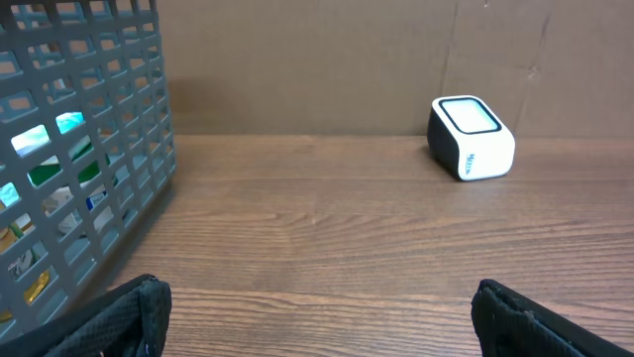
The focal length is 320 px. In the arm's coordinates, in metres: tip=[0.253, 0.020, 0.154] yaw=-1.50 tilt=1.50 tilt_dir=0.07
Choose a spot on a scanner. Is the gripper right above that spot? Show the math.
Scanner: pixel (472, 138)
Spot straight below the gripper: below the image
Error right in the image ~ 0.214 m
Error up in the image ~ 0.349 m
Image right, in the arm's axes = (cos(yaw), sin(yaw)) = (cos(-1.50), sin(-1.50)) = (0.071, -0.997)
Image up, in the arm's axes = (-sin(yaw), cos(yaw)) = (0.997, 0.071)
Move = error right * image right + error up * image up = 0.214 * (0.071, -0.997) + 0.349 * (0.997, 0.071) = (0.363, -0.189) m
Target = tip + move = (0.253, 0.020) + (0.363, -0.189) = (0.616, -0.169) m
Distance to move = sqrt(0.363**2 + (-0.189)**2) = 0.409 m
Lined up (within 0.02 m)? 0.409 >= 0.02, so no
